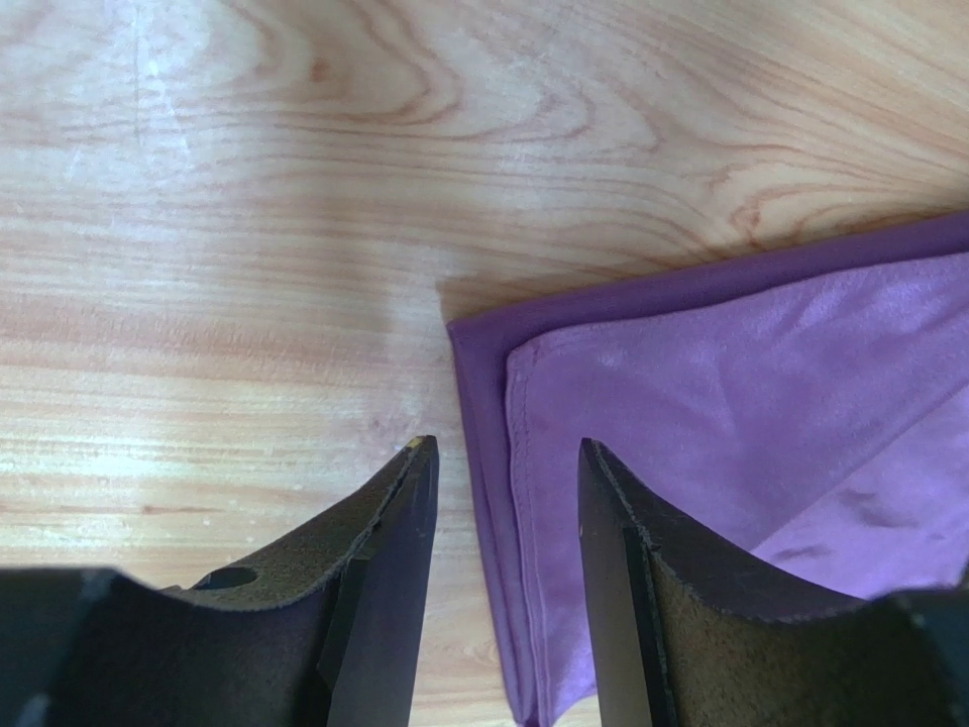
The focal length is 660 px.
### Along the approach vector, what's the offset from the TCP to the cloth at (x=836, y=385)? Tell me briefly.
Estimated 5.4 cm.

### How far should the hand move laterally to line up with the cloth? Tell me briefly.
Should be 10.7 cm to the right.

